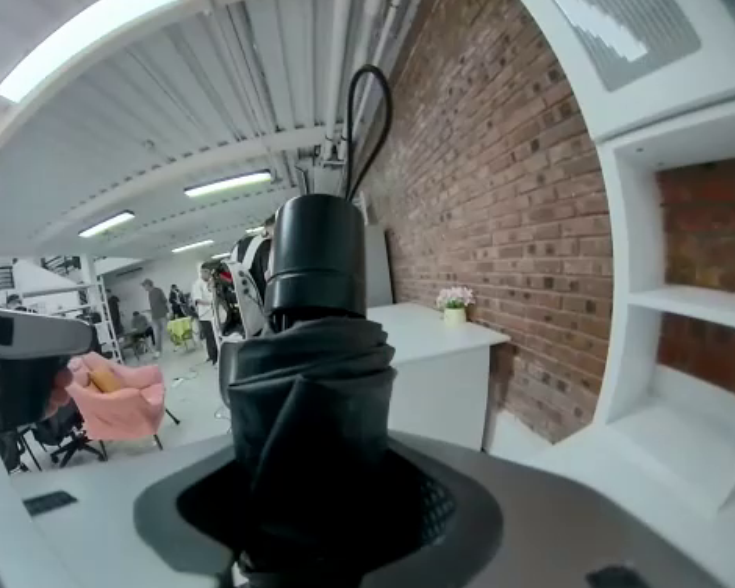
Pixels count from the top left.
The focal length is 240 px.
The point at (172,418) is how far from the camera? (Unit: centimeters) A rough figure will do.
146 cm.
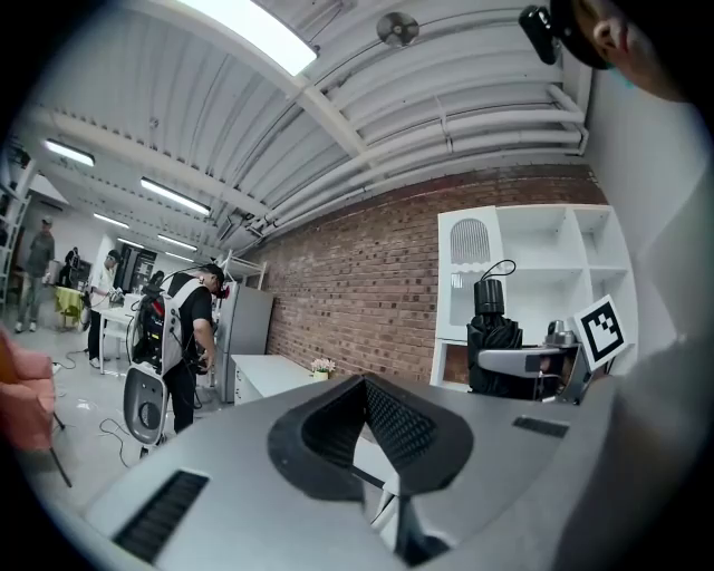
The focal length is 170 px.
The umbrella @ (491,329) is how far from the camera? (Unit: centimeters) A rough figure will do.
18 cm.
